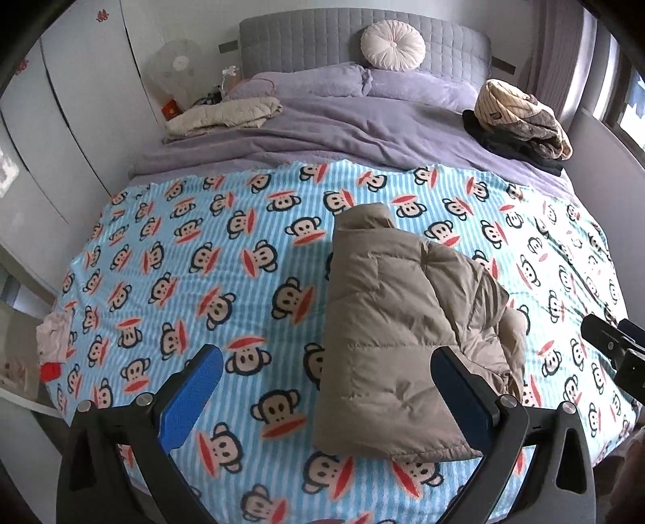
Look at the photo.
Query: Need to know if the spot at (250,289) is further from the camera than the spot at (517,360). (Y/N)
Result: Y
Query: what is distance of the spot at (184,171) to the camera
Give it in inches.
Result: That's 26 in.
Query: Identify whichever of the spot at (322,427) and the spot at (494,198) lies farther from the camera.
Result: The spot at (494,198), by depth.
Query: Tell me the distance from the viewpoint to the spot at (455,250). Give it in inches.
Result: The spot at (455,250) sits about 13 in away.
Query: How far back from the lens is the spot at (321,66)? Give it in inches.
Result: That's 44 in.
